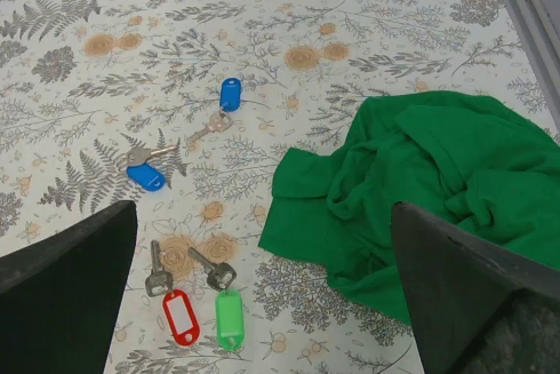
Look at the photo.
how far is the green tag near (229, 302) away from the gripper tips
[1] 0.129 meters [2] 0.251 meters
[2] 0.251 meters
How far would the fingers have to move in a straight line to touch the blue-tagged key near (231, 87)?
[1] 0.770 meters [2] 0.172 meters [3] 0.363 meters
[3] 0.363 meters
how far left or right do the fingers have to go to be in line with the red tag near (177, 310)
[1] right by 0.074 meters [2] left by 0.074 meters
[2] left by 0.074 meters
How far ahead of the fingertips, along the gripper's axis, is the red tag near (177, 310)?
[1] 0.062 meters [2] 0.116 meters
[1] 0.062 meters
